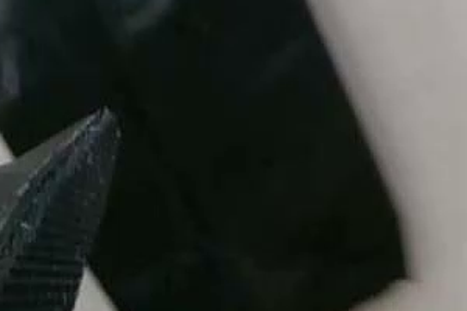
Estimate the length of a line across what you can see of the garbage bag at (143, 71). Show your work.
Physical size: about 31.1 cm
Endpoints: (2, 132), (304, 3)
Apparent size = sqrt((304 - 2)^2 + (132 - 3)^2) = 328 px
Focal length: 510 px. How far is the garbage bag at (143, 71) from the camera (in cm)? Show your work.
Distance = focal length * physical size / apparent size = 510 * 31.1 / 328 = 48.4 cm
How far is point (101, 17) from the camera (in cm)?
46.6
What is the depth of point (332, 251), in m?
0.49
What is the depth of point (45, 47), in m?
0.48
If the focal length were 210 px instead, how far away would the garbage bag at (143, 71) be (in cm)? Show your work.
Distance = focal length * physical size / apparent size = 210 * 31.1 / 328 = 19.9 cm
